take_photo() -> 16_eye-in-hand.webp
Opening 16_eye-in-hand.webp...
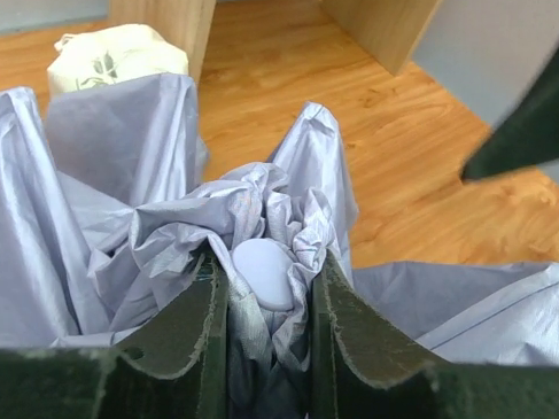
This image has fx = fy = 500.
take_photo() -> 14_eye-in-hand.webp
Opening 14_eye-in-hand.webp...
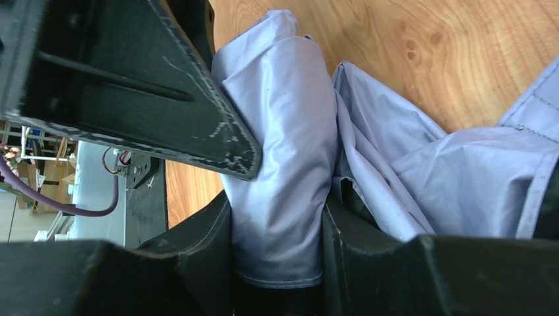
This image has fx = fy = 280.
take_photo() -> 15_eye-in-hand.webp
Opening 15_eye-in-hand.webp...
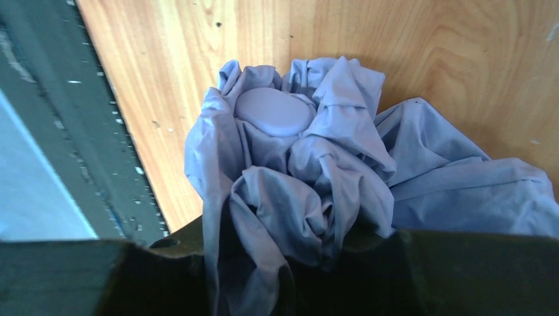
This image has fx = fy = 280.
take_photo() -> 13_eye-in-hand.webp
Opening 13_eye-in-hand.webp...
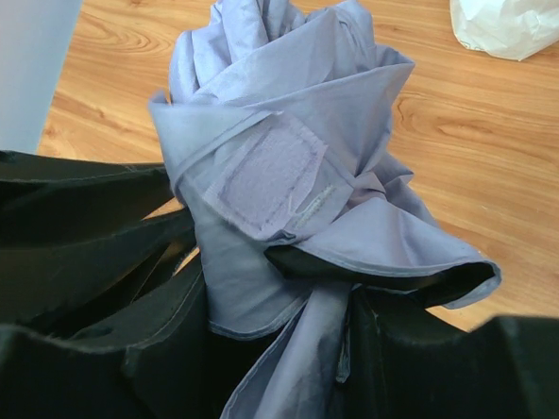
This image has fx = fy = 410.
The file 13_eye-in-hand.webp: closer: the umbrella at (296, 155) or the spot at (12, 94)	the umbrella at (296, 155)
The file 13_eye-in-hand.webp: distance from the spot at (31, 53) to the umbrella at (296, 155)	682 mm
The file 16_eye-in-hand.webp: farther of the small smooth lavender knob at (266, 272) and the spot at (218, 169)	the spot at (218, 169)
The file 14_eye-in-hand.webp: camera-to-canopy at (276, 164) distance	100 mm
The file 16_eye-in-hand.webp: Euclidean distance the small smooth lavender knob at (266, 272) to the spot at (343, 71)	681 mm
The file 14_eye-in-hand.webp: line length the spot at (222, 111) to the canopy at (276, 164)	26 mm
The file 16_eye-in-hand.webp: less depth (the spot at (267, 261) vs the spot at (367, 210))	the spot at (267, 261)
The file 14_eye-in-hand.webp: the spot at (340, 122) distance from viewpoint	125 mm
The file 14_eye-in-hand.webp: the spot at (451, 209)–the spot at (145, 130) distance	112 mm
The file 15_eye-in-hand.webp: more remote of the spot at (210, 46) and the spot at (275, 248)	the spot at (210, 46)
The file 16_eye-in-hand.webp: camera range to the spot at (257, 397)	116 mm
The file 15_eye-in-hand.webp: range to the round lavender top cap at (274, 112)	81 mm
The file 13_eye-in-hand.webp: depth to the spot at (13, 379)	37 mm
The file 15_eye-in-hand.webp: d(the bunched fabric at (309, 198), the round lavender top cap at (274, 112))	27 mm
